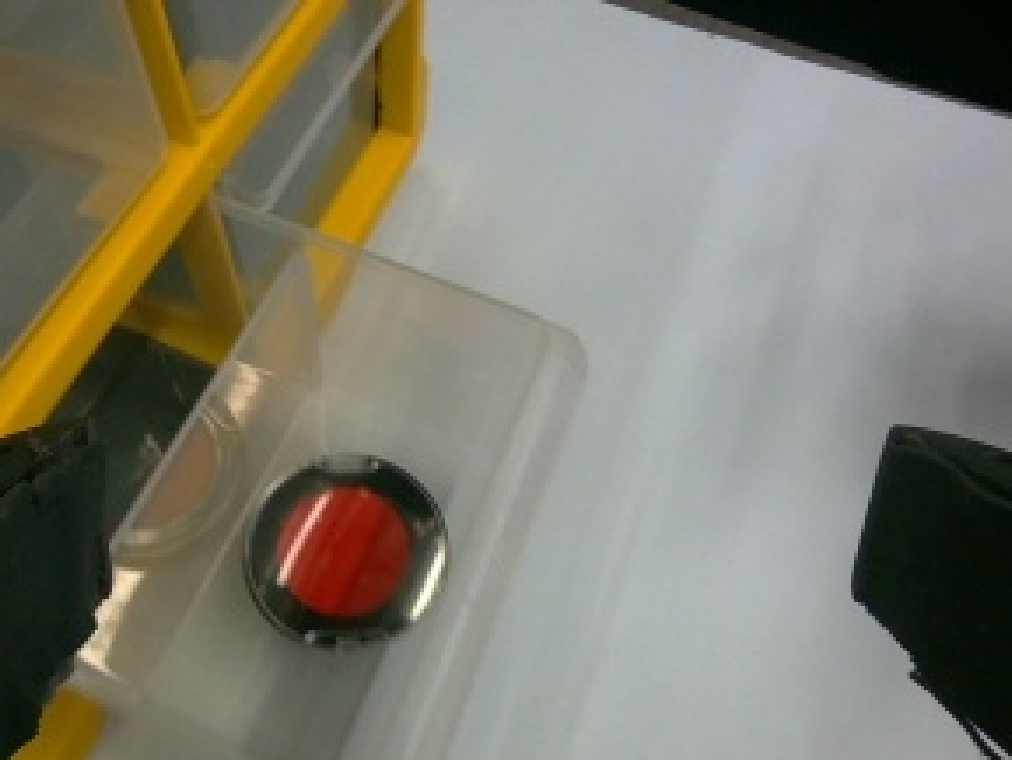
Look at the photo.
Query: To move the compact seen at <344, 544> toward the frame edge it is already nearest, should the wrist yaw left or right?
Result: right
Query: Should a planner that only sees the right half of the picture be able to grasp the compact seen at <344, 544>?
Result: no
